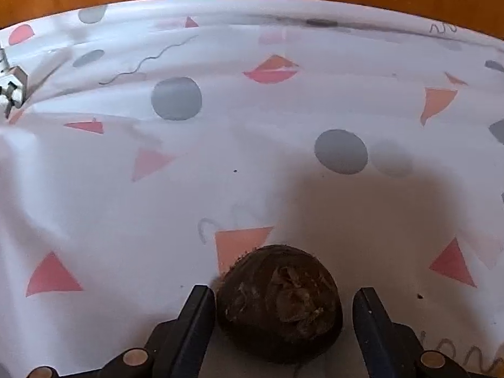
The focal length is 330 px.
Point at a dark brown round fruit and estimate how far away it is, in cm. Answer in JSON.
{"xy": [277, 298], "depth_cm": 10.3}
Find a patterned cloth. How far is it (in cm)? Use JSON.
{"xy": [452, 171], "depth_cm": 18.1}
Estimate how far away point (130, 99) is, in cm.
17.6
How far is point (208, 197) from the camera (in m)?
0.152
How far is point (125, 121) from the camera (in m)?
0.173
